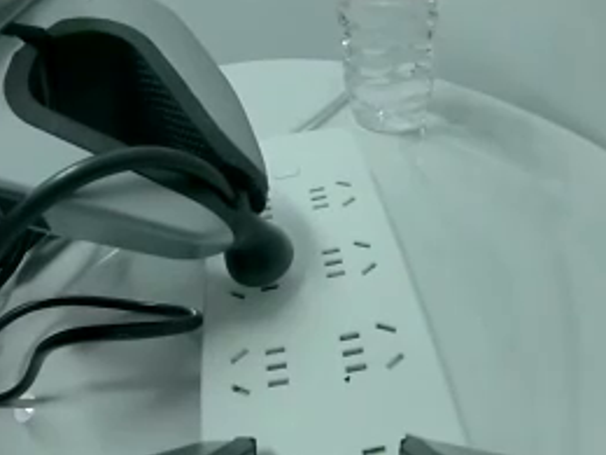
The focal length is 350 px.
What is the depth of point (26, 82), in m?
0.081
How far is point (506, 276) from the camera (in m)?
0.175
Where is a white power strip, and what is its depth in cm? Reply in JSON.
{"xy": [325, 367], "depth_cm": 12.6}
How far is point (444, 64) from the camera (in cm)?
31.0
